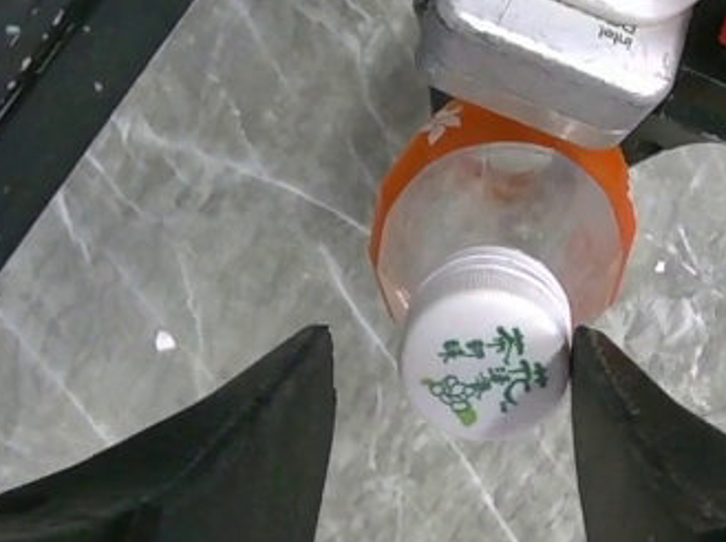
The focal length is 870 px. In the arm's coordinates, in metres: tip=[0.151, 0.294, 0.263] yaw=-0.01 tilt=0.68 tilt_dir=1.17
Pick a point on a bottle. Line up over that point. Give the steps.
Bottle: at (504, 223)
Going straight down, the gripper lands at: (448, 348)
Error right in the picture ≈ 0.018 m
Error up in the picture ≈ 0.015 m
Picture right, in the arm's axes = (cos(yaw), sin(yaw)) = (cos(-0.01), sin(-0.01)) = (1.000, -0.010)
Picture up, in the arm's axes = (-sin(yaw), cos(yaw)) = (0.010, 1.000)
Move = error right × picture right + error up × picture up = 0.018 × (1.000, -0.010) + 0.015 × (0.010, 1.000) = (0.018, 0.015) m
New position = tip + move = (0.151, 0.294) + (0.018, 0.015) = (0.169, 0.309) m
Length of the move = √(0.018² + 0.015²) = 0.023 m
Lined up before moving (within 0.02 m)? 0.023 ≥ 0.02, so no
